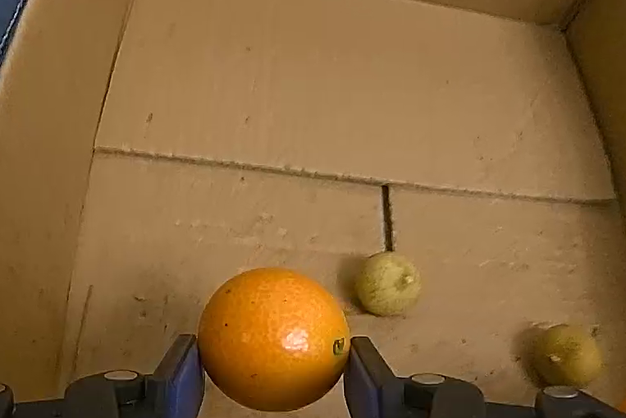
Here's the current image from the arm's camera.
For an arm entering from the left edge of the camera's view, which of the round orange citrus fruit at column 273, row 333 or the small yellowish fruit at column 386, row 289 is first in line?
The round orange citrus fruit
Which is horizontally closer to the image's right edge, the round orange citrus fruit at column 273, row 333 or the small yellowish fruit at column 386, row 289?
The small yellowish fruit
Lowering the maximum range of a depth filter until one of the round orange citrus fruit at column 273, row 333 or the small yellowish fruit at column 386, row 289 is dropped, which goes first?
The small yellowish fruit
